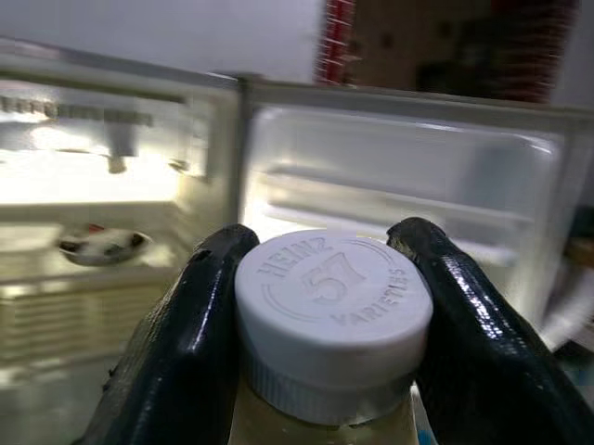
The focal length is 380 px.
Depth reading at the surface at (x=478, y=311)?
6.1 cm
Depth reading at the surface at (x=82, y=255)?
63.4 cm
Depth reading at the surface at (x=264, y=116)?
54.7 cm
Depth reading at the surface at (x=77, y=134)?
55.5 cm
